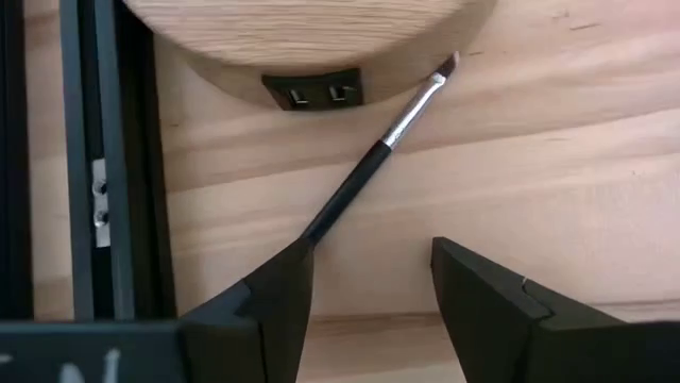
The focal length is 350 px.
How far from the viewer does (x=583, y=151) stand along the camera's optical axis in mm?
108

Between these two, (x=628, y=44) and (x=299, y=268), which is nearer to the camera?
(x=299, y=268)

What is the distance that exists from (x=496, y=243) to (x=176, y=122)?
4.66 inches

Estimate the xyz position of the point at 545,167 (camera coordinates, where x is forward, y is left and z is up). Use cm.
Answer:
(10.9, -6.5, 0.9)

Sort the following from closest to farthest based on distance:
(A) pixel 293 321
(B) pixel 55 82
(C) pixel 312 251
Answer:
1. (A) pixel 293 321
2. (C) pixel 312 251
3. (B) pixel 55 82

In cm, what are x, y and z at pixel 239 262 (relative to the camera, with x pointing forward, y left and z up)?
(11.7, 3.5, -2.3)

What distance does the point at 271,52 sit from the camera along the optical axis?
0.090 m

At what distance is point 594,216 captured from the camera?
0.346ft

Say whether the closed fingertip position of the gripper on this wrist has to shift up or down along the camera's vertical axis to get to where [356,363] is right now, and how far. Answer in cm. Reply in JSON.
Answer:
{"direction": "down", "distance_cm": 3.4}

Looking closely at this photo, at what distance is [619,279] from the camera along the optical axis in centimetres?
10.2

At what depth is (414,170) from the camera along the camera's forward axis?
0.113 m

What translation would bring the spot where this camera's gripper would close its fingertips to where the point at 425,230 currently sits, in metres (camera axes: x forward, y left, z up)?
(0.001, -0.017, 0.008)

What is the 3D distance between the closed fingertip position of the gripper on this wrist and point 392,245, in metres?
0.007

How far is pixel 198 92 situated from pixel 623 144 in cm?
14.4

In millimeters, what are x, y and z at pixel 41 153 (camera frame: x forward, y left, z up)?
(131, 116, 16)

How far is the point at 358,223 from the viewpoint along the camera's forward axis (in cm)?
11.4

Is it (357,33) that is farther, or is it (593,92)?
(593,92)

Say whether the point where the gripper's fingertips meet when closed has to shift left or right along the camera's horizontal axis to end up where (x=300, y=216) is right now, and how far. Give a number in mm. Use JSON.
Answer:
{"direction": "left", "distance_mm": 24}

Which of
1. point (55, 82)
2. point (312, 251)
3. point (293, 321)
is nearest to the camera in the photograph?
point (293, 321)

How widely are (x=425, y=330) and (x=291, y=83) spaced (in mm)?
85

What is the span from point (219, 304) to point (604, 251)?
110 mm

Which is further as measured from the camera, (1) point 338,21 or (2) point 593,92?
(2) point 593,92

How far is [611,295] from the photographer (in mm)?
102

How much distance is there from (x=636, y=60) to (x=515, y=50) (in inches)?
1.46

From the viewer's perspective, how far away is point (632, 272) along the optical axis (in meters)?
0.102

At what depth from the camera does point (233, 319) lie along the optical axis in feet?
0.195
